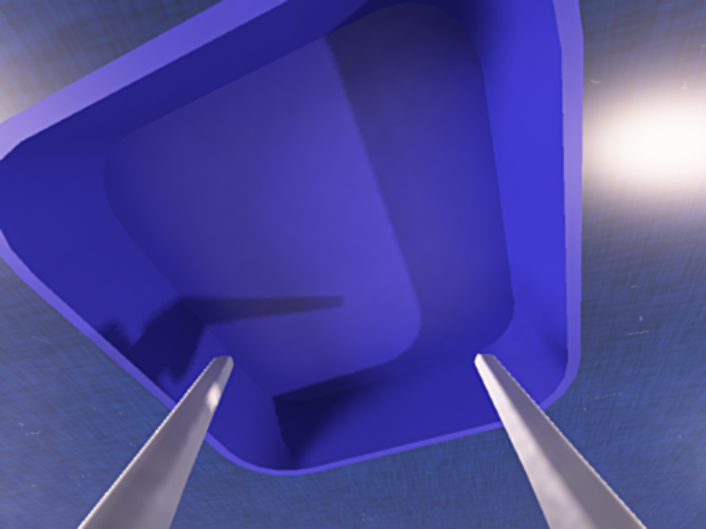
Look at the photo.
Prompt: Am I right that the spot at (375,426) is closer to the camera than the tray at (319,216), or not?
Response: No.

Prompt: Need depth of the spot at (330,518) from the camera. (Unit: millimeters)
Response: 314 mm.

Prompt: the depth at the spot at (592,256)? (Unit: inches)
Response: 6.4 in.

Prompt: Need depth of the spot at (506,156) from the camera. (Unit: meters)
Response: 0.120 m.

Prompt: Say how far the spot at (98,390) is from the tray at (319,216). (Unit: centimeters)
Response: 21.5 cm.

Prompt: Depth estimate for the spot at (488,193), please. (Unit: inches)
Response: 5.5 in.

